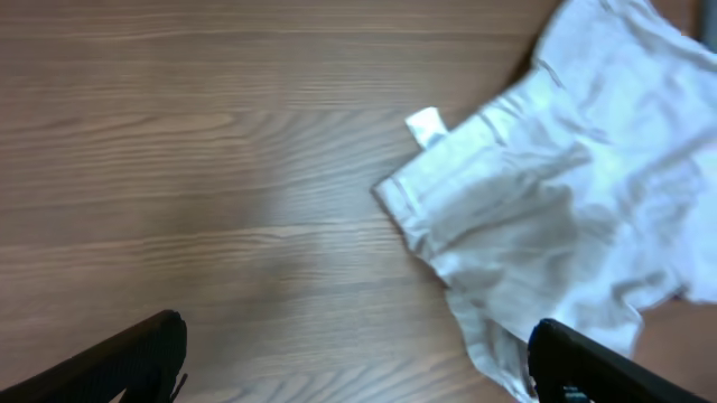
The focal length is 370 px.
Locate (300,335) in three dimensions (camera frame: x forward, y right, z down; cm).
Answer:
(38.7, -6.3, 14.1)

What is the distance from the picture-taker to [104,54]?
0.36 meters

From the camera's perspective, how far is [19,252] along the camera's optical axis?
340 millimetres

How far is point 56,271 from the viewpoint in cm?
34.5

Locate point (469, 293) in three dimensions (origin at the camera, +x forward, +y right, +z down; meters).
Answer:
(0.417, 0.127, 0.105)

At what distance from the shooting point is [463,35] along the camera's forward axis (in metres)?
0.44

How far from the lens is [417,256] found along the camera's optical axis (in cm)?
41.7

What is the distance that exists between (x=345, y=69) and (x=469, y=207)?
21.5 centimetres

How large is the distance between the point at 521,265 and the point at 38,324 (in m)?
0.50

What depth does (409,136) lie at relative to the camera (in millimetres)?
422

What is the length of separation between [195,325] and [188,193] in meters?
0.13

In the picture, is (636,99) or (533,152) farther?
(636,99)

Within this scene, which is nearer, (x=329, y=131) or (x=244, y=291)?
(x=244, y=291)

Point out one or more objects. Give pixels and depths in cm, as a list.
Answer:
- shorts (559, 213): 44.4 cm

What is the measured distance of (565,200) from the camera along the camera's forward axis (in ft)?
1.46

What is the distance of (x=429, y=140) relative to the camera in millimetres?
427

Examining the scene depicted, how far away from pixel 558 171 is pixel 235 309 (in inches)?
16.27

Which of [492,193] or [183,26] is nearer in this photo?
[183,26]
